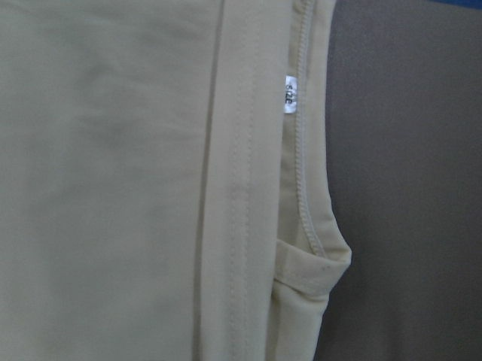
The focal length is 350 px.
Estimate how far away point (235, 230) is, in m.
0.163
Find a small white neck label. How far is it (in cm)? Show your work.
Position in the image: (289, 95)
Edges: (290, 114), (291, 76)
Apparent size = √((291 - 290)² + (114 - 76)²) = 38 px
True size ≈ 2.0 cm
Distance = focal length · true size / apparent size = 350 · 2.0 / 38 = 18.4 cm
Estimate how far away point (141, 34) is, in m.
0.173
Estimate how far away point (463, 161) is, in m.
0.184
